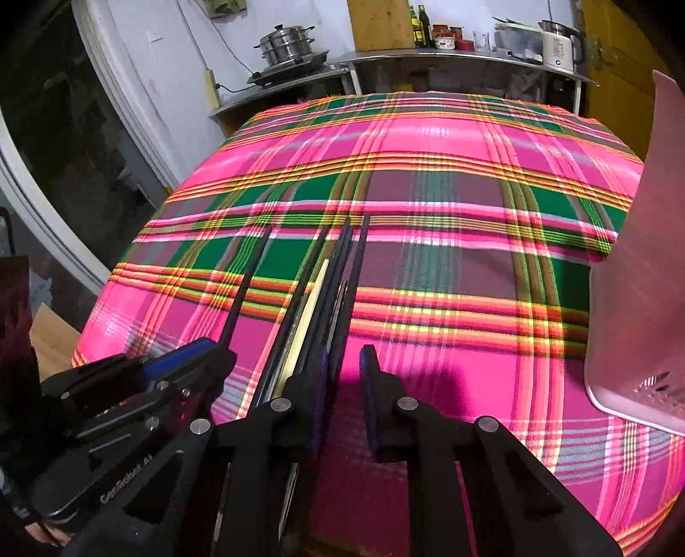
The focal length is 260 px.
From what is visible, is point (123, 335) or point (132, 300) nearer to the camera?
point (123, 335)

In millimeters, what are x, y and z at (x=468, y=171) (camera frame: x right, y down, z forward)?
(105, -95, 183)

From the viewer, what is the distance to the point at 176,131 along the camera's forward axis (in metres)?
0.88

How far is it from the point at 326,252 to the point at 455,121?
0.779 feet

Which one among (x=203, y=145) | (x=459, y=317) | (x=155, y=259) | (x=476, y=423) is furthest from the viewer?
(x=203, y=145)

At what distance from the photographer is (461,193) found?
172mm

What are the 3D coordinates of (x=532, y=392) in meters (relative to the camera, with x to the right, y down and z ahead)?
(0.090, 0.049, 0.092)

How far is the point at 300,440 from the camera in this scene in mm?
67

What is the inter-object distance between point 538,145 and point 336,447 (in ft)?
1.08

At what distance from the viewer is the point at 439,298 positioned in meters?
0.13

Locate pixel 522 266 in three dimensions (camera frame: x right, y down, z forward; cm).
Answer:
(10.7, -1.3, 12.9)

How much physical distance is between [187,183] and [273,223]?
0.835 ft

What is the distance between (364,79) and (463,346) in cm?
128.7

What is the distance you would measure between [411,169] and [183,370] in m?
0.22

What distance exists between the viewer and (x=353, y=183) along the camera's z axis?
0.678ft

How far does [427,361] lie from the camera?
11.7 cm

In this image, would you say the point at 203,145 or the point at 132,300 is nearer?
the point at 132,300

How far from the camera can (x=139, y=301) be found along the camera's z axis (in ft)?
0.68

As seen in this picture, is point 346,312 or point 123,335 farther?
point 123,335

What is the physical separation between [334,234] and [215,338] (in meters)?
0.11

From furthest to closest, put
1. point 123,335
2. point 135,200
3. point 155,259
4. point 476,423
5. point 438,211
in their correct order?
point 135,200
point 155,259
point 123,335
point 438,211
point 476,423

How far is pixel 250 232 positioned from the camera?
0.21 m

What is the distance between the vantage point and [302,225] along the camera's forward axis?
7.78 inches
